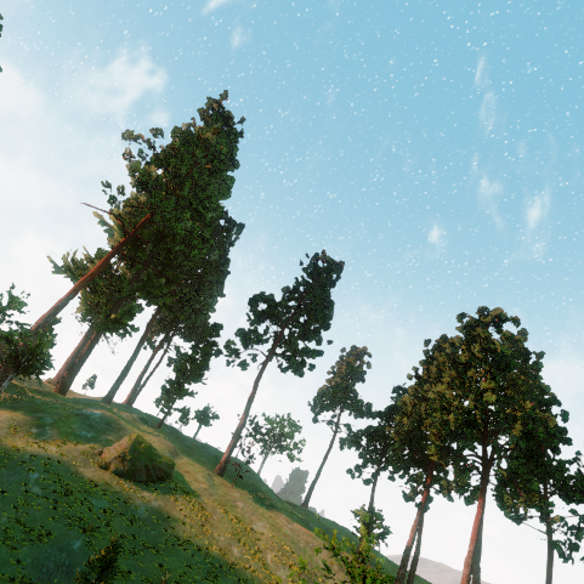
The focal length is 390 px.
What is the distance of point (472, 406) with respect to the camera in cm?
3439

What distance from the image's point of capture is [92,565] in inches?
667

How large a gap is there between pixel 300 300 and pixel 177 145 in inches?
1052

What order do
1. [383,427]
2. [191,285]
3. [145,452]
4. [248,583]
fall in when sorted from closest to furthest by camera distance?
[248,583]
[145,452]
[383,427]
[191,285]

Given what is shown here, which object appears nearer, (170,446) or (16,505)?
(16,505)

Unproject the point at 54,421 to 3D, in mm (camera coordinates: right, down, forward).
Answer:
(-21297, 11682, 33707)

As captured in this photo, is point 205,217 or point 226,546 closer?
point 226,546

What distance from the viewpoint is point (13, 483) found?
24.0 metres

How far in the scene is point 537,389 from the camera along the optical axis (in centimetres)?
5082

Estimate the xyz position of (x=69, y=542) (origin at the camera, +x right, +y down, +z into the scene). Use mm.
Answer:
(-12917, 14559, 21425)

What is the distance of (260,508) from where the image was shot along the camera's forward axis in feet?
129

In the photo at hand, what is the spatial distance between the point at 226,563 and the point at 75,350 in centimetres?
5034

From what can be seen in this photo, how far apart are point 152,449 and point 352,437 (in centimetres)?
3825

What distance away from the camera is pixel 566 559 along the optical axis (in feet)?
105

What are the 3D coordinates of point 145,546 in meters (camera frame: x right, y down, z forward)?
(-9.92, 17.24, 24.93)

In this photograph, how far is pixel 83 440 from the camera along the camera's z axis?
111 feet

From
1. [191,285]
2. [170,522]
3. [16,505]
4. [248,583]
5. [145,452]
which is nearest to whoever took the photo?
[16,505]

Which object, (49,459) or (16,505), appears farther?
(49,459)

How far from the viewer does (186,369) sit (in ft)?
174

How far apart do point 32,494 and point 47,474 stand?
2493 mm

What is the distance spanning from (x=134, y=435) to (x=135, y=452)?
1.82 meters

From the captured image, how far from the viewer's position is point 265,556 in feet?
99.5

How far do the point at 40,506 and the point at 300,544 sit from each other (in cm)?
2309
